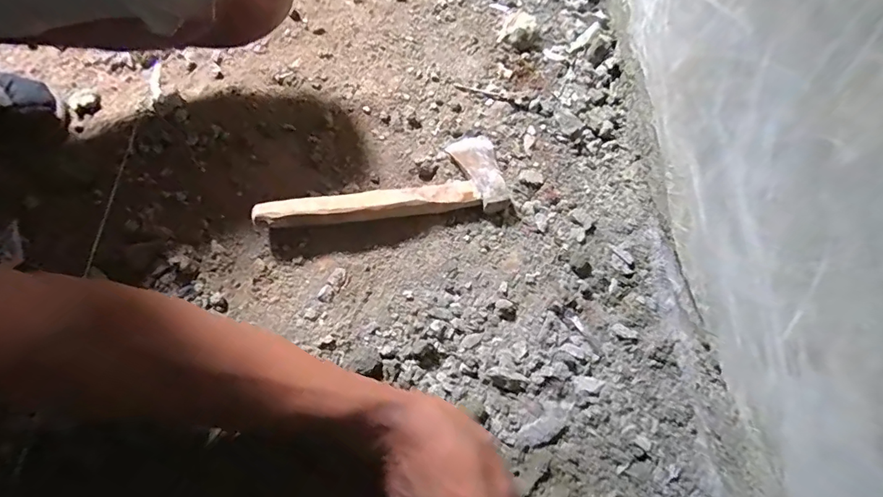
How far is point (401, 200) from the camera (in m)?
0.505
